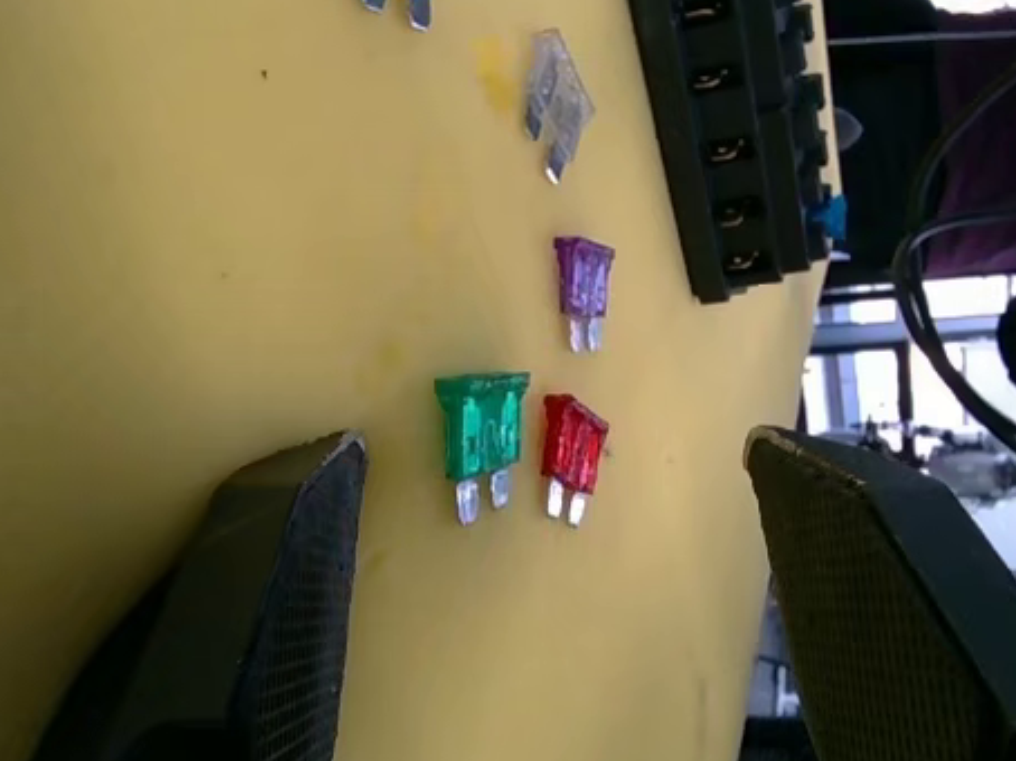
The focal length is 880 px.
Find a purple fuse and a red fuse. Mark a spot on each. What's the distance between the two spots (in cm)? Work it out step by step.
Purple fuse: pixel (585, 262), depth ≈ 15.1 cm
Red fuse: pixel (574, 446), depth ≈ 14.2 cm
Difference in the image plane ≈ 3.1 cm
Depth difference = 15.1 - 14.2 = 0.9 cm
Straight-line distance = √(difference in the image plane² + depth difference²) = √(3.1² + 0.9²) = 3.2 cm
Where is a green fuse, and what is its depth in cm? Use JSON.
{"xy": [480, 404], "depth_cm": 11.5}
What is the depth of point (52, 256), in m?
0.07
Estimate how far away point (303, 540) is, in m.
0.07
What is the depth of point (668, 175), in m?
0.21
